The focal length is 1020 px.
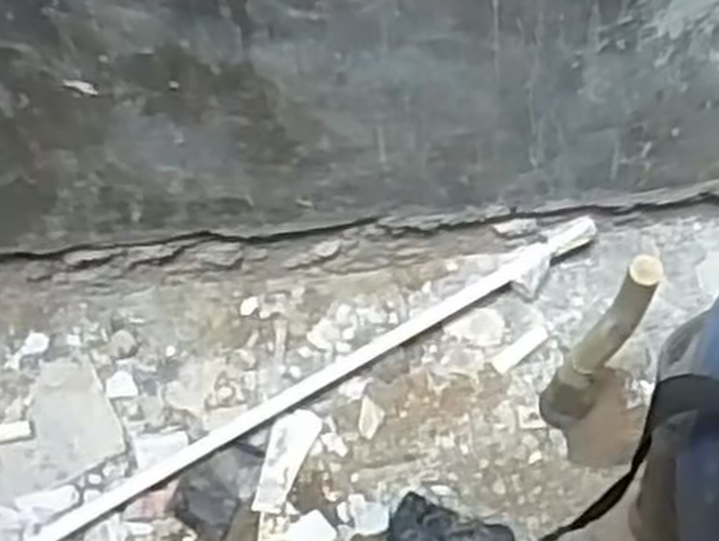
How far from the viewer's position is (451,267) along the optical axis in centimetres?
160.9

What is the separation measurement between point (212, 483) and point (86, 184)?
46.0 centimetres

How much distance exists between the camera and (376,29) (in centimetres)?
110.0

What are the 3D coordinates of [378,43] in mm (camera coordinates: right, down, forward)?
(22, -244, 1121)

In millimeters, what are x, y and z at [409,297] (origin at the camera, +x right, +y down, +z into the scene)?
(80, 43, 1618)

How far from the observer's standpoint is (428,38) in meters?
1.119

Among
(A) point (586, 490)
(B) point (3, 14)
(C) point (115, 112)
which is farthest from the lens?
(A) point (586, 490)

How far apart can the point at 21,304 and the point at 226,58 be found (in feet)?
2.257

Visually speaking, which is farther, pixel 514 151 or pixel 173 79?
pixel 514 151

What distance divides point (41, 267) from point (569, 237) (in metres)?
0.789

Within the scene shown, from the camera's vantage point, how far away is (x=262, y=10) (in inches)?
42.01

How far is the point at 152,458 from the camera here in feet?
5.018

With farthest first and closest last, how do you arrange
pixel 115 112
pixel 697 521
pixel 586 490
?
1. pixel 586 490
2. pixel 115 112
3. pixel 697 521

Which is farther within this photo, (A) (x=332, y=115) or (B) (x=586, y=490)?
(B) (x=586, y=490)

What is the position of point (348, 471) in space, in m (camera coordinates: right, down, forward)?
(-0.015, 0.293, 1.488)

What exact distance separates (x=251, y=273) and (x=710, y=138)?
0.724 m

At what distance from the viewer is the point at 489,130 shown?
127.3 cm

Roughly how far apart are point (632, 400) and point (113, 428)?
77.3cm

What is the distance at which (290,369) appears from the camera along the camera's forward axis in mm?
1580

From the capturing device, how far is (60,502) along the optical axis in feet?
4.923

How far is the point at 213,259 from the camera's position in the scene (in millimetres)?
1556

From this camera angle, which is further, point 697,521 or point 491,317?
point 491,317

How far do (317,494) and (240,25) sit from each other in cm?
69.5
